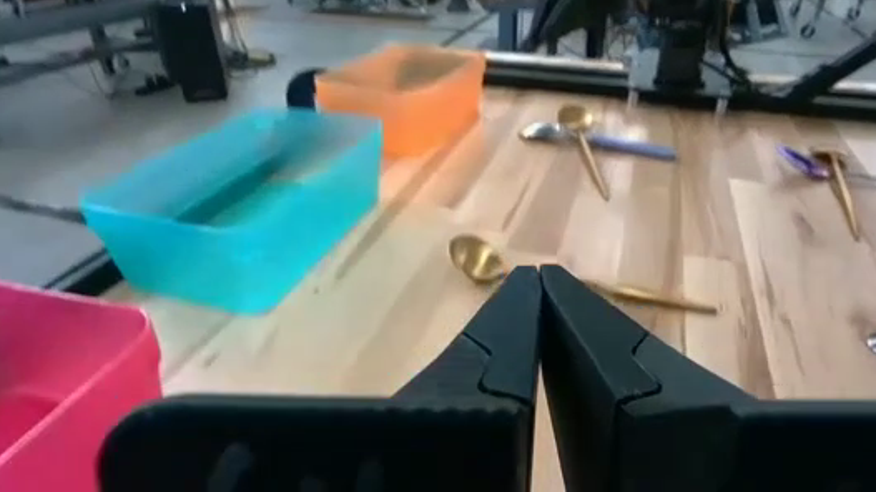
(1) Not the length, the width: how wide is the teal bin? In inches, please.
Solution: 7.5 inches
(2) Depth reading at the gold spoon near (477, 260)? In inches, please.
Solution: 14.3 inches
